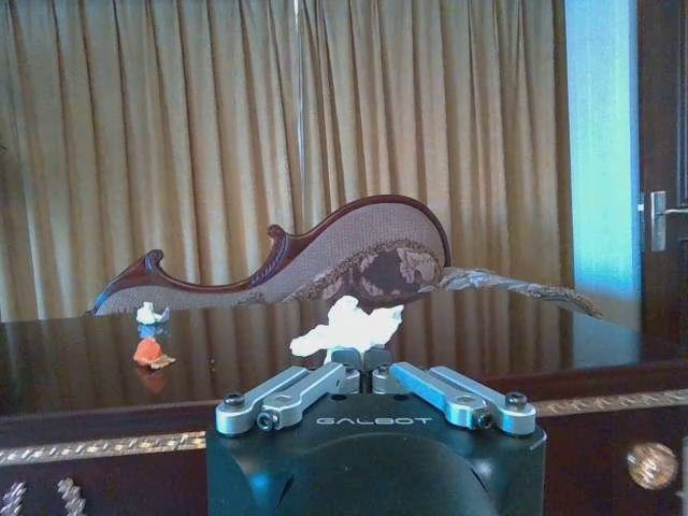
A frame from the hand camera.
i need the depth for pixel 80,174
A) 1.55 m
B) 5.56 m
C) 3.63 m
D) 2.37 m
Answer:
D
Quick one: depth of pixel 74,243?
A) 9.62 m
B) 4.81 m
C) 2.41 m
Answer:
C
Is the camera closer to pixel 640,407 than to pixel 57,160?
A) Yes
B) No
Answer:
A
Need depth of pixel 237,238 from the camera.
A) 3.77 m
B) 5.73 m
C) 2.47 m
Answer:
C
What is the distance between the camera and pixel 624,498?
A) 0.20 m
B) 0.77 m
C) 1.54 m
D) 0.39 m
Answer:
D
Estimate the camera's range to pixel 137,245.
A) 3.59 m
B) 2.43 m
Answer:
B
